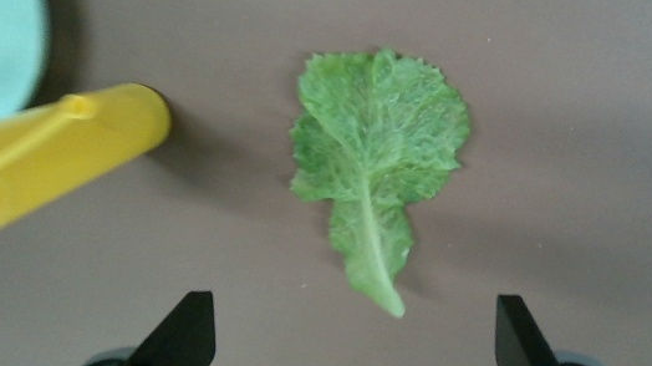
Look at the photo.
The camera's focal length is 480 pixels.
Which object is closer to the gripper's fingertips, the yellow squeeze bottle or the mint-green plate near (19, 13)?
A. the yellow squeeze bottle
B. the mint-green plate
A
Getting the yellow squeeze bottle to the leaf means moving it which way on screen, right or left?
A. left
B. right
B
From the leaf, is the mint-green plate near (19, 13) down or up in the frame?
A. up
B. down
A
